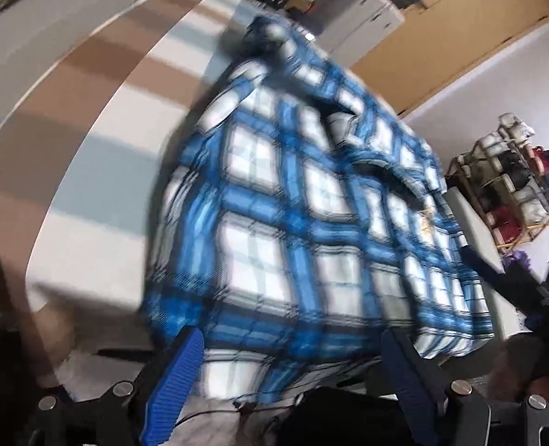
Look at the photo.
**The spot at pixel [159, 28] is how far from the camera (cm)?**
Maybe 24.7 centimeters.

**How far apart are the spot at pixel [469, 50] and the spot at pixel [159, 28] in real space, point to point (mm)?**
Best guess: 2363 millimeters.

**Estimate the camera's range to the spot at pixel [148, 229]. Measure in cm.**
That's 15.1 centimeters.

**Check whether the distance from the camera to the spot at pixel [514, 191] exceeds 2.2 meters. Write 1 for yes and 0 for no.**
0

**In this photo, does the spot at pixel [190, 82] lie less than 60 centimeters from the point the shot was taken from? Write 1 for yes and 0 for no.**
1

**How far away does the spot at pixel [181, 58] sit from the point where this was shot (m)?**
Around 0.242 meters.

